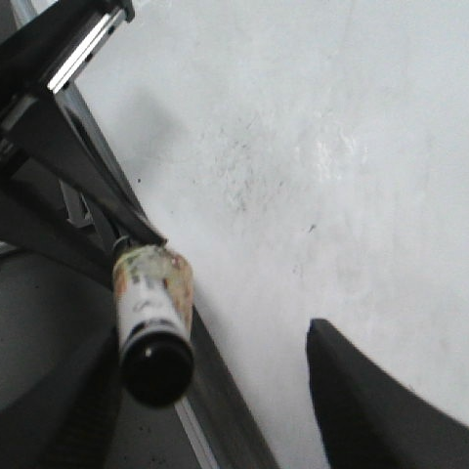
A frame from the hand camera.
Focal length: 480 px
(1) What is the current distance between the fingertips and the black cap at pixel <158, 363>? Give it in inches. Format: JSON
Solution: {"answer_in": 1.2}
